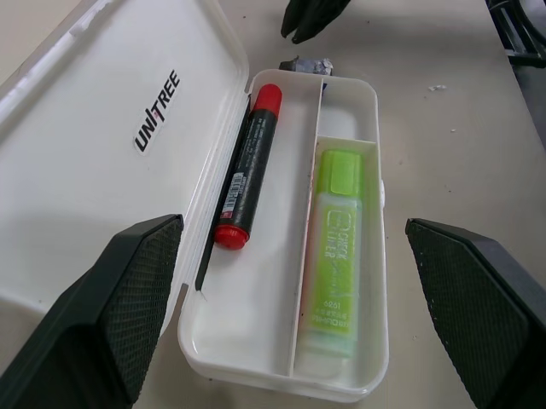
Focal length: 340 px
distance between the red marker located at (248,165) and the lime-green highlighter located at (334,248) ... 0.064 metres.
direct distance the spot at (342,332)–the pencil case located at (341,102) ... 0.158 metres.
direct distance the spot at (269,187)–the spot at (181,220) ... 0.094 metres.
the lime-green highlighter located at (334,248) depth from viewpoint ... 0.158 metres.
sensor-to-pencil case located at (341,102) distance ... 0.234 metres.
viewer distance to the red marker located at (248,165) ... 0.182 metres.
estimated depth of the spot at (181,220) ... 0.106 metres.
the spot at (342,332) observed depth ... 0.140 metres.
